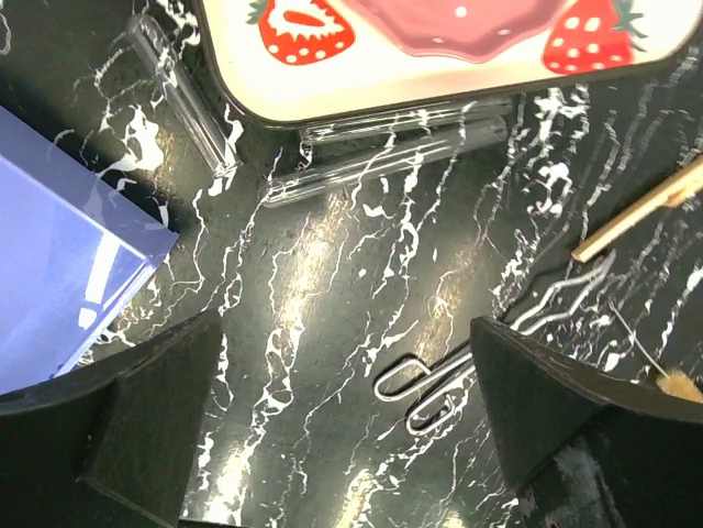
Horizontally speaking, is the white strawberry-patterned tray at (297, 61) right of the tool tip?
(A) Yes (B) No
B
I need to center on the blue plastic box at (79, 246). Shift left or right?
(A) left (B) right
A
Guess how far the white strawberry-patterned tray at (297, 61) is from the lens.
(A) 0.27 m (B) 0.15 m
A
Question for the scene: gripper goes 0.06 m ahead in its facing direction — is the blue plastic box at (79, 246) still beyond it?
(A) No (B) Yes
B
